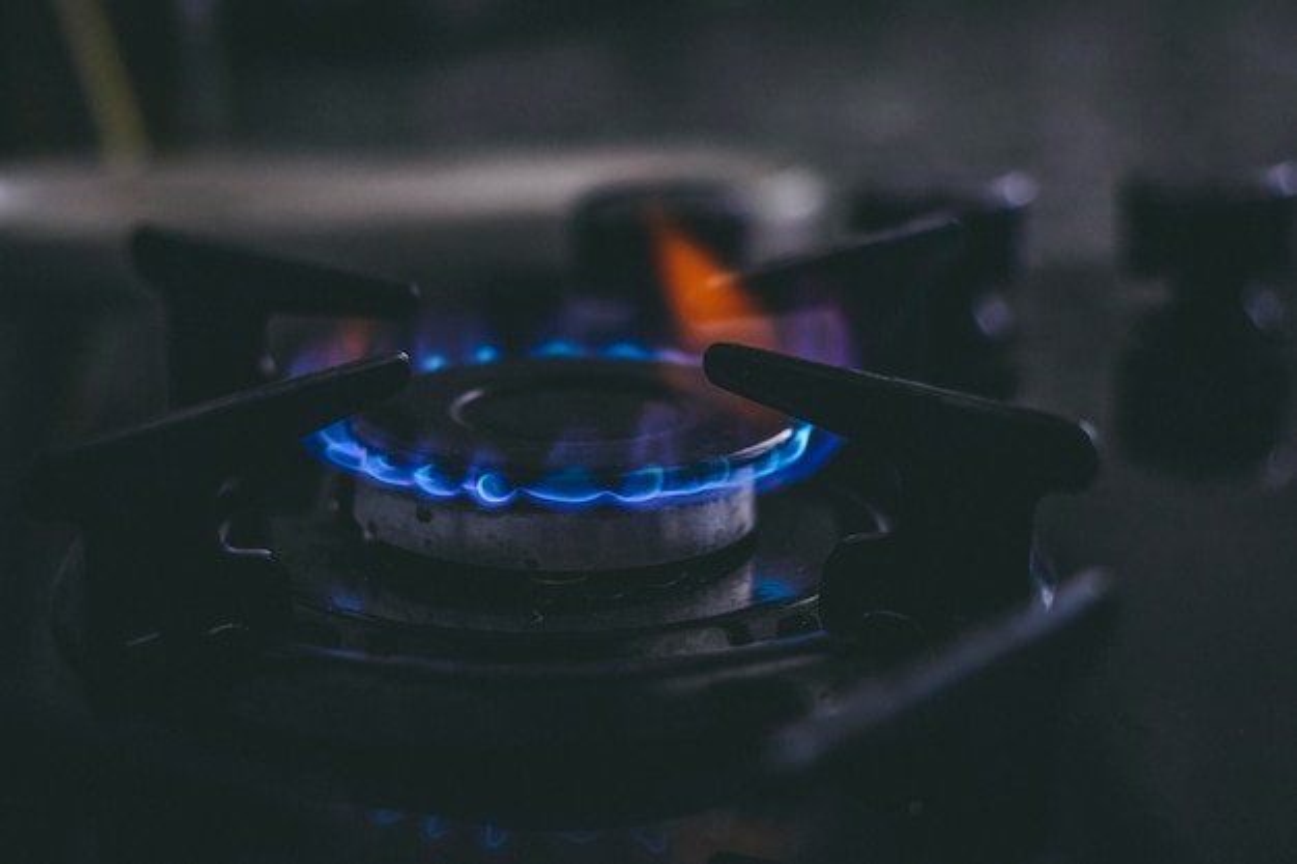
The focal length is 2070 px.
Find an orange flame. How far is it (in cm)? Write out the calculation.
Position in the image: (705, 293)
Edges: (649, 216), (759, 347)
Size in the image = √((759 − 649)² + (347 − 216)²) = 171 px
Actual size ≈ 3.7 cm
Depth = focal length × actual size / size in the image = 2070 × 3.7 / 171 = 44.8 cm
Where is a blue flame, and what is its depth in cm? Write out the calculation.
Position in the image: (572, 477)
Edges: (307, 444), (825, 456)
Size in the image = √((825 − 307)² + (456 − 444)²) = 518 px
Actual size ≈ 8.5 cm
Depth = focal length × actual size / size in the image = 2070 × 8.5 / 518 = 34.0 cm
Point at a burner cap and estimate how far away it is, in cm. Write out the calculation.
Position in the image: (566, 463)
Edges: (367, 471), (794, 438)
Size in the image = √((794 − 367)² + (471 − 438)²) = 428 px
Actual size ≈ 7.2 cm
Depth = focal length × actual size / size in the image = 2070 × 7.2 / 428 = 34.8 cm
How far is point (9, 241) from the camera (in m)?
0.569
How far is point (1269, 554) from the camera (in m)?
0.384
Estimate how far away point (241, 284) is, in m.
0.411
